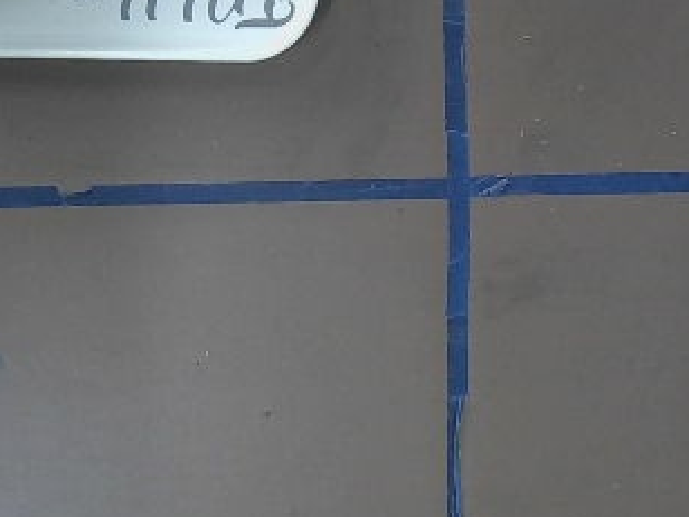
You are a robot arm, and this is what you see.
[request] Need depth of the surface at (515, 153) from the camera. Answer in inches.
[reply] 19.0
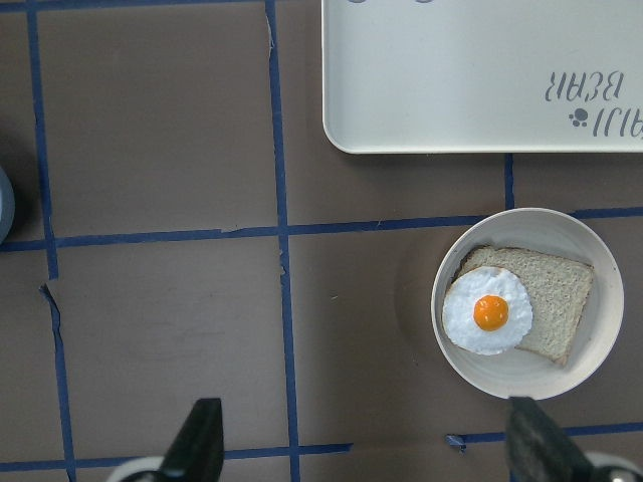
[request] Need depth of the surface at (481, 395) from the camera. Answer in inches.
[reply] 19.9
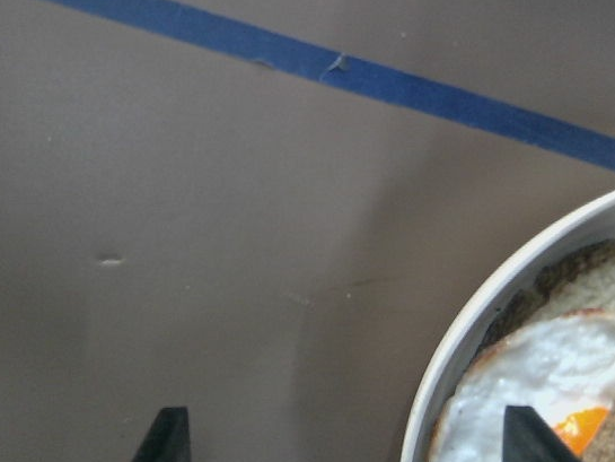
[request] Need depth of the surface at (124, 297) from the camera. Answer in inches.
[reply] 6.3
